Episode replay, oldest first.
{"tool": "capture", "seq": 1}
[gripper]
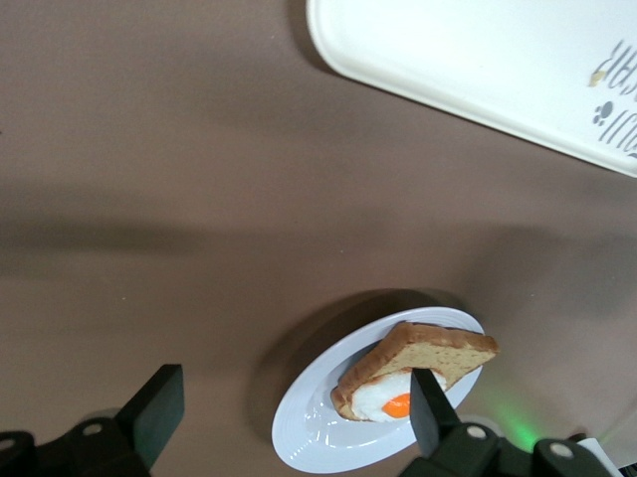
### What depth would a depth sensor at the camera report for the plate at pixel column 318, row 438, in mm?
368

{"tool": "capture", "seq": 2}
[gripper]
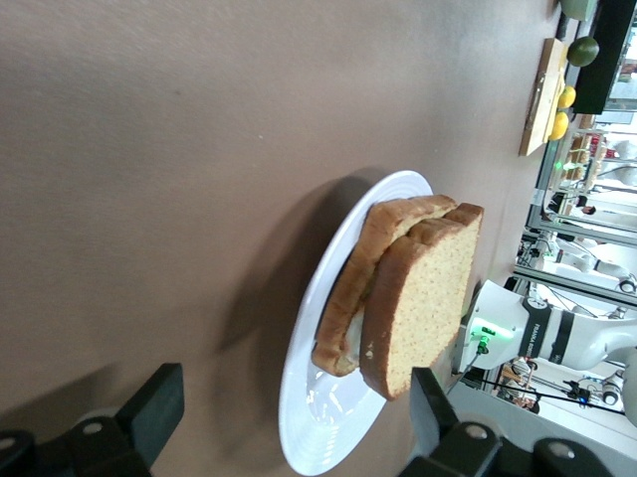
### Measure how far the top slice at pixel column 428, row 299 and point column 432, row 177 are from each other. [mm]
196

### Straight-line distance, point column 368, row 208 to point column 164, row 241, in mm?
113

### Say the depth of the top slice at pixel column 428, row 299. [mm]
244

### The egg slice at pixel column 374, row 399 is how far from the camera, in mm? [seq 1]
342

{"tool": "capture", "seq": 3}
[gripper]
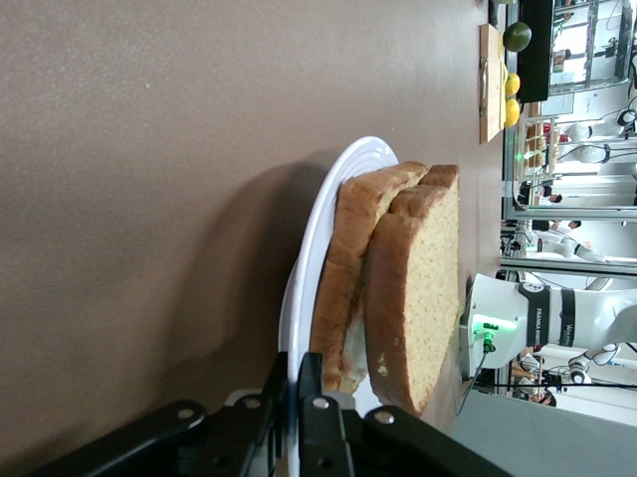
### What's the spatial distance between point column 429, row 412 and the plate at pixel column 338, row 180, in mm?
471

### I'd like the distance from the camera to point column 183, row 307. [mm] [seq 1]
265

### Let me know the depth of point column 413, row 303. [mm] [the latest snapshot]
173

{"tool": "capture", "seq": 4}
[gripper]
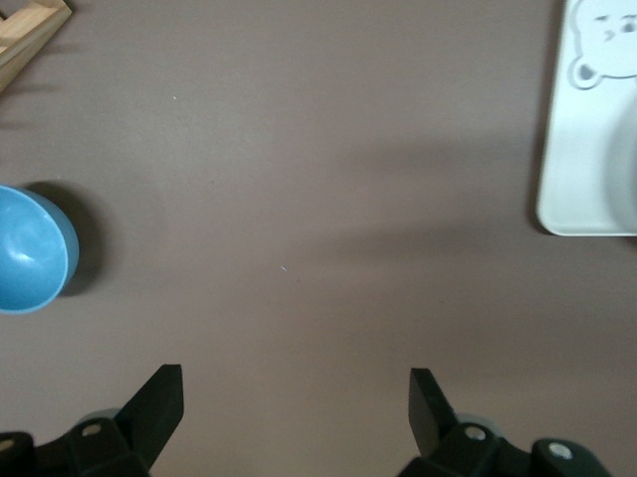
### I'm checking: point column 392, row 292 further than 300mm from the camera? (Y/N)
Y

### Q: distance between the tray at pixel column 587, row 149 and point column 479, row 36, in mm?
170

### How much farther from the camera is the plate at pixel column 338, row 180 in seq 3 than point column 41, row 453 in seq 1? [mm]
73

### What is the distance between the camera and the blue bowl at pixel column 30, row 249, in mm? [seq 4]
427

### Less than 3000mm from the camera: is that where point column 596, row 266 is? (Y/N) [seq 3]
Y

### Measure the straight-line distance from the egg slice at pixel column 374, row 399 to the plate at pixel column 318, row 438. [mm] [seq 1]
73

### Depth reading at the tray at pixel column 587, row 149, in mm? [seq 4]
414

